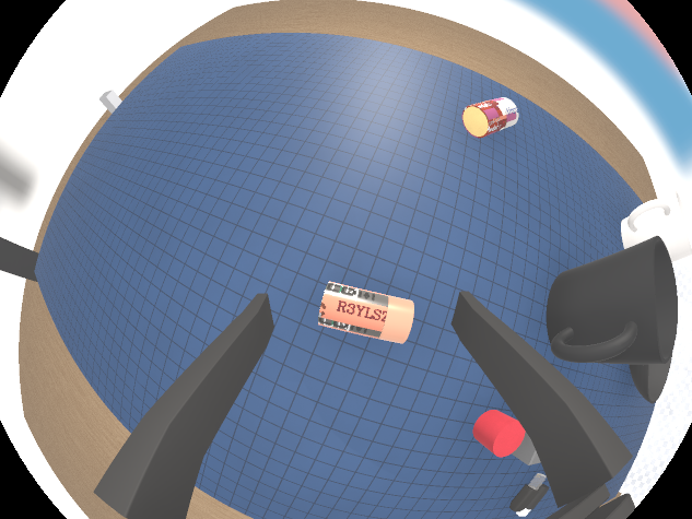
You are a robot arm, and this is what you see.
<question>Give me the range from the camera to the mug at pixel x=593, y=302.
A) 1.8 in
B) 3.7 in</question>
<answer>B</answer>
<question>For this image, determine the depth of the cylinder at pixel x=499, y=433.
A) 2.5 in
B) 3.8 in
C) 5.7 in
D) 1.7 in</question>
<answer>B</answer>
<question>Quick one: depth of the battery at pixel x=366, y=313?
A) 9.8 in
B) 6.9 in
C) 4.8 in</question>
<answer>C</answer>
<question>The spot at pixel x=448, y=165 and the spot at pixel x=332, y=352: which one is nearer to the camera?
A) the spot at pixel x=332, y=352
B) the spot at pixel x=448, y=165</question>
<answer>A</answer>
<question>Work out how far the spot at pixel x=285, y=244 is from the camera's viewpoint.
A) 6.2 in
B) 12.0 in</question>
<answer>A</answer>
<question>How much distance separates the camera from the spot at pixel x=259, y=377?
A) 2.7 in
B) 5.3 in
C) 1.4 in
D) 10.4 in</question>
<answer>B</answer>
